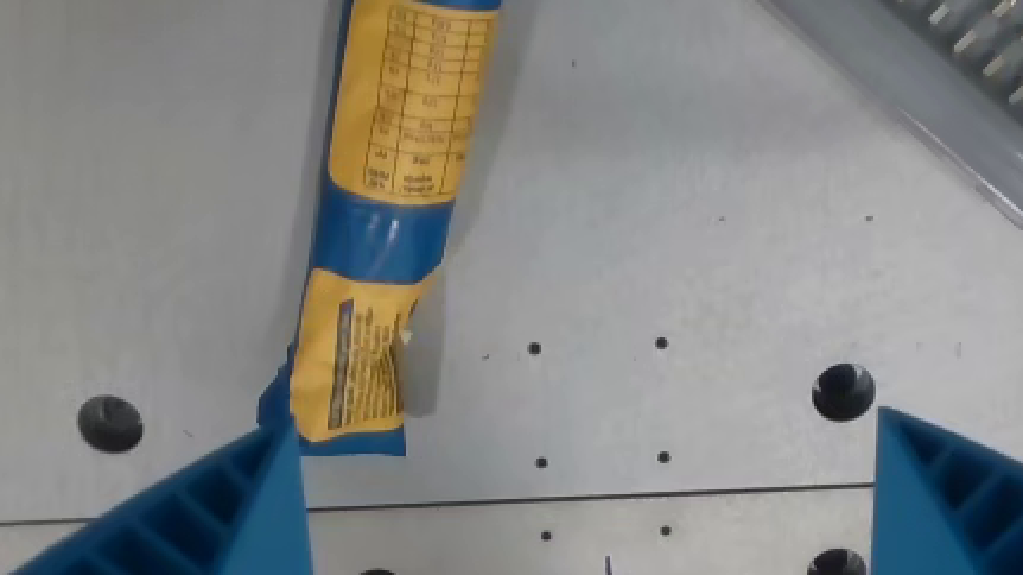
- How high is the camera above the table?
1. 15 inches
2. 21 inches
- 1
